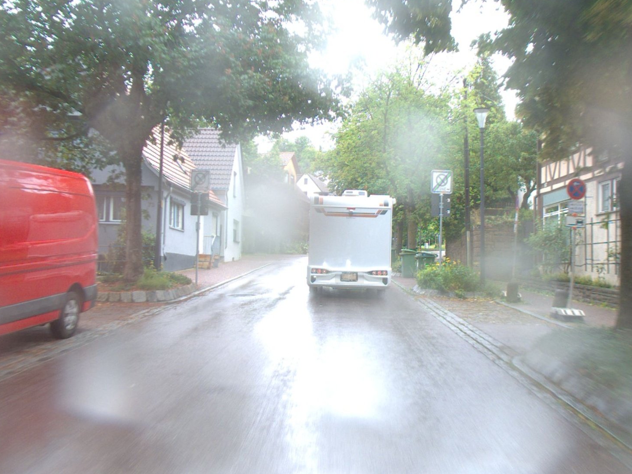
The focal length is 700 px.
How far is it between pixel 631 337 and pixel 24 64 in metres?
15.1

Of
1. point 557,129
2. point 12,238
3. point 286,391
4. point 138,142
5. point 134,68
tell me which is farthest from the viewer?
point 138,142

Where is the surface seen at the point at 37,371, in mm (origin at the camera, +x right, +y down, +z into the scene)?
(-3167, 1462, 8169)

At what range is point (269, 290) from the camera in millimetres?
20345

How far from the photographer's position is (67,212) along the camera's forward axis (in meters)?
10.5

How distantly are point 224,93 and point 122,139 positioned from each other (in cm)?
421

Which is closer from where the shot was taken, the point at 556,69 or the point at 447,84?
the point at 556,69

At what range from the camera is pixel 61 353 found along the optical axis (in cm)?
972

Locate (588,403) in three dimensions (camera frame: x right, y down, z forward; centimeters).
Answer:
(259, 151, 652)

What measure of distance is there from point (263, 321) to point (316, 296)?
565 cm

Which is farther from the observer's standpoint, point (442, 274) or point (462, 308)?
point (442, 274)

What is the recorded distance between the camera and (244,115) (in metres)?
16.4

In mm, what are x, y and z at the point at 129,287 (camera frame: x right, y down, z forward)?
(-4285, 1114, 16412)

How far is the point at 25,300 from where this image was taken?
939 cm

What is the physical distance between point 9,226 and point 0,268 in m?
0.55

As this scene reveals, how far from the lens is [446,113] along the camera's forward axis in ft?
101

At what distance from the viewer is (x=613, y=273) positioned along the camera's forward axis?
1806cm

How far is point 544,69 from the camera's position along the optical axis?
1095 cm

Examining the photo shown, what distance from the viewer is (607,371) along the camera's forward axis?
21.9 ft

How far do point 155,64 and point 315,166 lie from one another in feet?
53.7

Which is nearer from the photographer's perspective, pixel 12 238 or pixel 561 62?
pixel 12 238

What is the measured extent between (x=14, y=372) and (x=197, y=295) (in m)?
10.3

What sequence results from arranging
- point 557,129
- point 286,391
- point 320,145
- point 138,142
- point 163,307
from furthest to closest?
point 320,145 → point 138,142 → point 163,307 → point 557,129 → point 286,391
